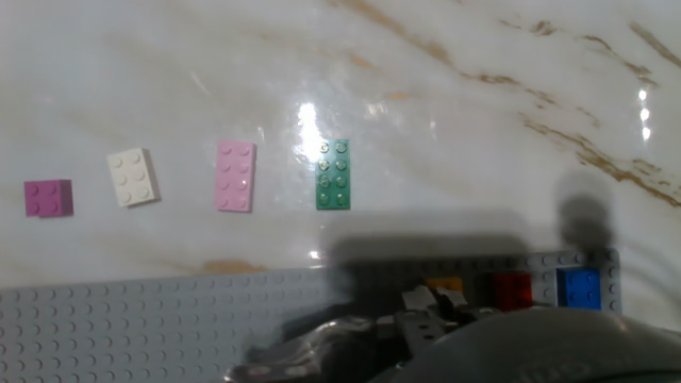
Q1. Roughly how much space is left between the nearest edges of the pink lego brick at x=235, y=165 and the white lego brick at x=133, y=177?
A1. 2.5 centimeters

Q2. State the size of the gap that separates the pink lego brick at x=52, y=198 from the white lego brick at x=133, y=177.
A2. 2.1 centimeters

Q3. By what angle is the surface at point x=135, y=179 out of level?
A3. 7°

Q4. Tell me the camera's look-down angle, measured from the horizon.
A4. 88°

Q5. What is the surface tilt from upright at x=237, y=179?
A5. 88°

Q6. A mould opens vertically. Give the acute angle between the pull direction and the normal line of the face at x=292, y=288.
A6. 1°

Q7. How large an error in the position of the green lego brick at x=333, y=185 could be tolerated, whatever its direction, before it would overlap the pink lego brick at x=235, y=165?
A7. 2.8 centimeters

